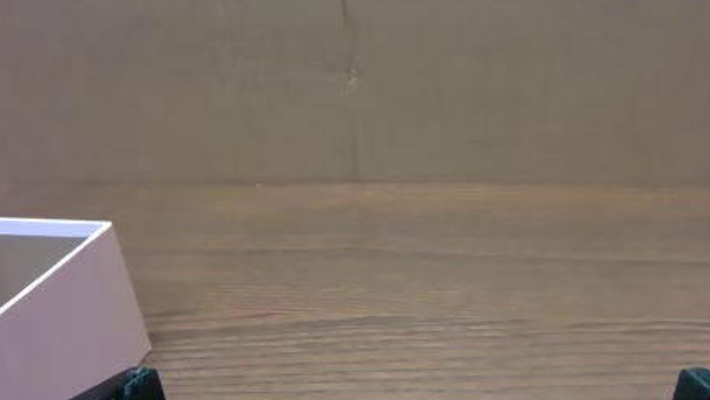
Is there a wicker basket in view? No, there is no wicker basket in view.
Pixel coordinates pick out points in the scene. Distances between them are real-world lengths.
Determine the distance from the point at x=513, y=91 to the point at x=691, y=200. 22.7 cm
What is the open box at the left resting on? The box is resting on a brown surface with a wood-grain pattern.
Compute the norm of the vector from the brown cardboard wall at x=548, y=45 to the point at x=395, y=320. 33.7 cm
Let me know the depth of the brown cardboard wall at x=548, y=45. 54.4 cm
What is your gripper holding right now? My gripper doesn't appear to be holding anything.
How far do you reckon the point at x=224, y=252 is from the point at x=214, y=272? 3.6 cm
